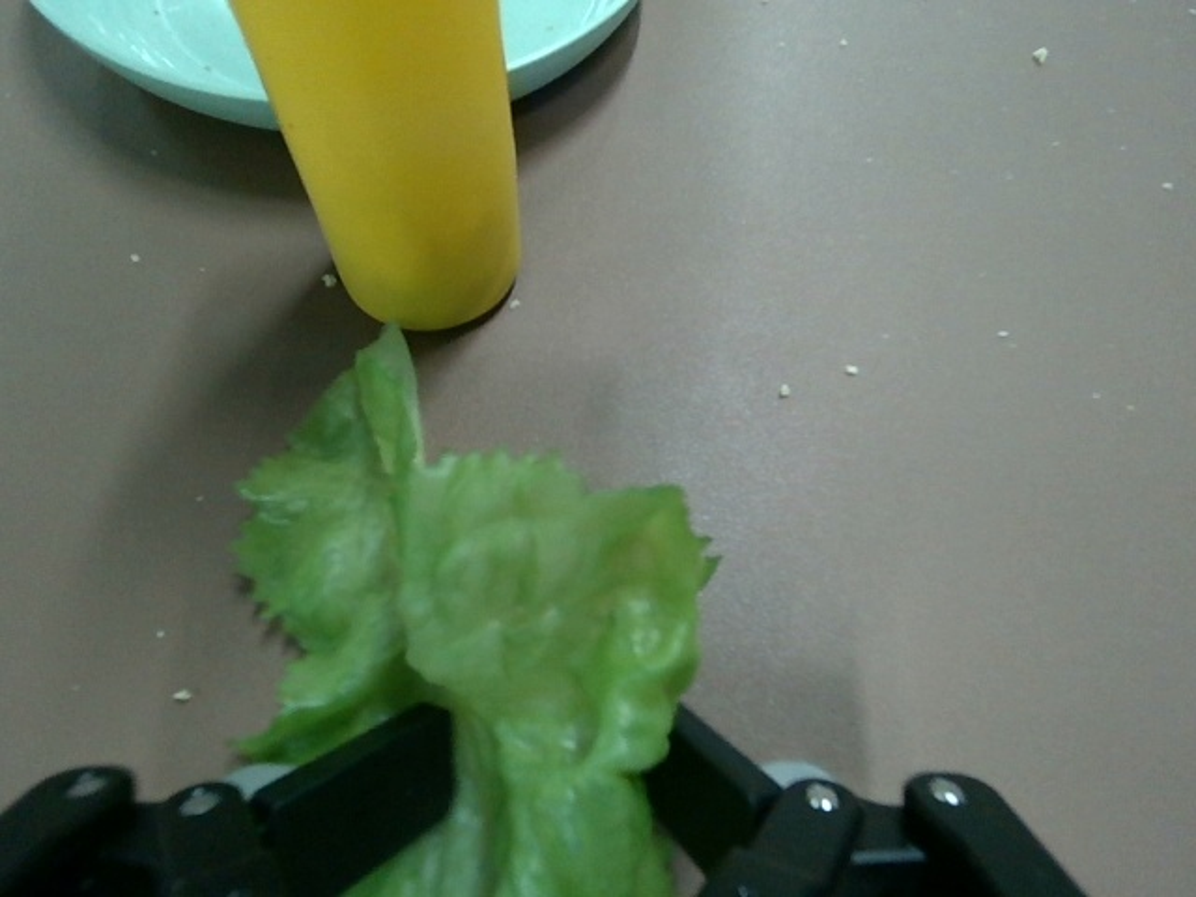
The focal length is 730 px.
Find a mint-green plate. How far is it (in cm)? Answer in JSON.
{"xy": [180, 47], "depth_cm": 19.8}
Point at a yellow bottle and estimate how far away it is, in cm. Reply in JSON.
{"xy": [384, 88], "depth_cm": 11.7}
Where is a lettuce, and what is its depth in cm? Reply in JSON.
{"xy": [492, 589], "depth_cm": 11.5}
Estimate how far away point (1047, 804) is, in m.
0.142
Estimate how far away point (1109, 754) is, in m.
0.147
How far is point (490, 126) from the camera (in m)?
0.138
